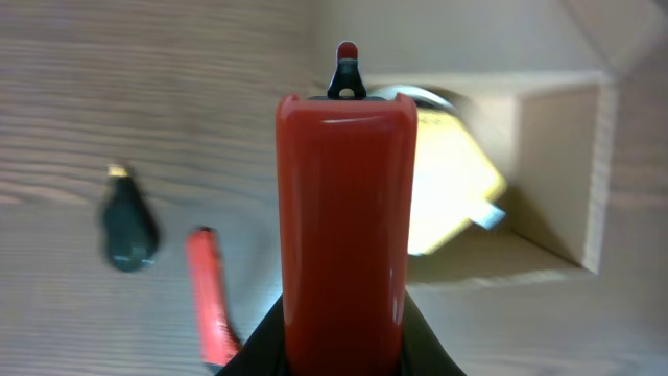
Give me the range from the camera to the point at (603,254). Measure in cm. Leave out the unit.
34.5
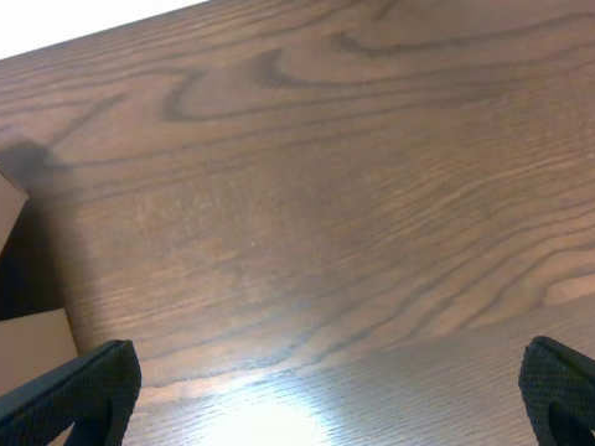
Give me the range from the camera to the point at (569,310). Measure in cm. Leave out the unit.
33.1
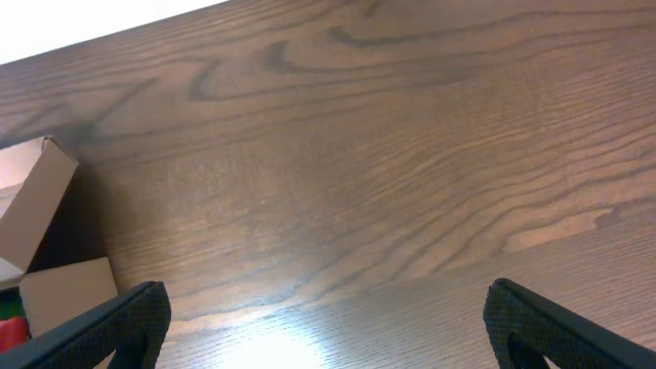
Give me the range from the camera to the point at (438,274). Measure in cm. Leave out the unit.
35.0
